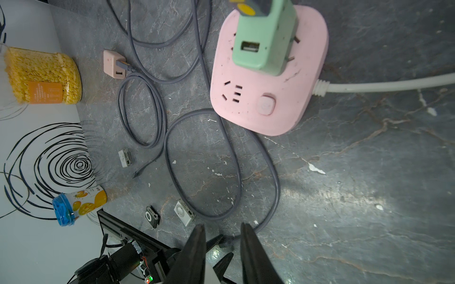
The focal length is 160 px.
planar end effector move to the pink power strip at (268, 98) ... 3.8 cm right, 5.7 cm up
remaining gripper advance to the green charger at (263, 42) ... 4.5 cm
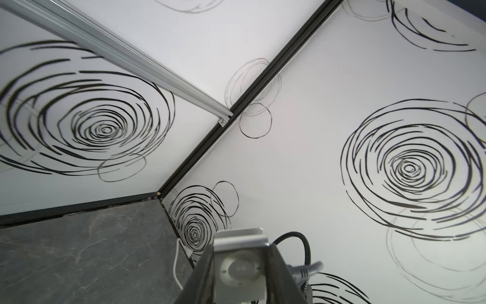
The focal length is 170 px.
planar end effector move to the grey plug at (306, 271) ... 4.5 cm right, 3.2 cm down
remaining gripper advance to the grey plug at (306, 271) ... 0.8 cm
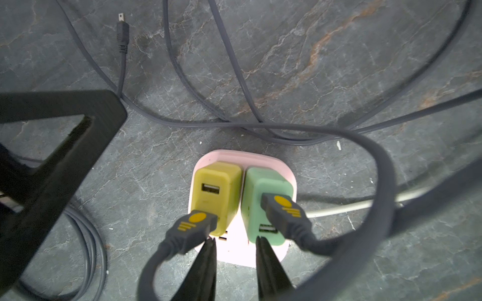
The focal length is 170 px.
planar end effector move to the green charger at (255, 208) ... 1.1 cm right, 1.0 cm up
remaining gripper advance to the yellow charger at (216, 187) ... 2.6 cm
